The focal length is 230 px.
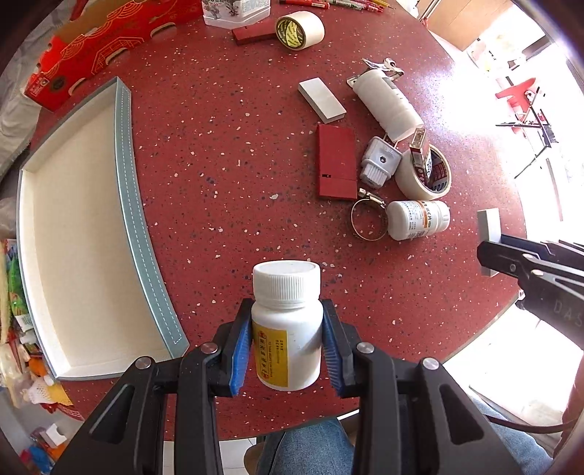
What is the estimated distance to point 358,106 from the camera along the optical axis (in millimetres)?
165

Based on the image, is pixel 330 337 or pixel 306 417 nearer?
pixel 330 337

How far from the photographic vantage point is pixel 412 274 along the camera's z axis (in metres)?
0.177

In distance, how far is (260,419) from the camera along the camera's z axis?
0.587 feet

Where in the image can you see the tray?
[124,190]

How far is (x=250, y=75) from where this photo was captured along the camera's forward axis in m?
0.158

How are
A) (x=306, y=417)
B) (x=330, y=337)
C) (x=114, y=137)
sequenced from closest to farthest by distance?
(x=330, y=337) < (x=114, y=137) < (x=306, y=417)

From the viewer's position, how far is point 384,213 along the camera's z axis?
6.74 inches

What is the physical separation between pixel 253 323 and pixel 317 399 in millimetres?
145

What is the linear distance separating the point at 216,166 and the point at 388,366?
16.9 cm

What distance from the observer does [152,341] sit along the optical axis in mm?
154

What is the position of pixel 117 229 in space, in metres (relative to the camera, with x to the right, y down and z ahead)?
(-0.138, -0.016, 0.146)

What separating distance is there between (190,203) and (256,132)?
78 mm

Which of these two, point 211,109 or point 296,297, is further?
point 211,109

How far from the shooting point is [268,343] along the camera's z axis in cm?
9.6

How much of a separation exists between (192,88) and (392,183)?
0.202 meters

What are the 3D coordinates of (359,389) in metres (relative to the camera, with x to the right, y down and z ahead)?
(0.025, 0.048, 0.063)

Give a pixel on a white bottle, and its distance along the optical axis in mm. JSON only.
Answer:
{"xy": [287, 322], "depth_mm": 92}

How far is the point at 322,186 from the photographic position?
0.162 meters
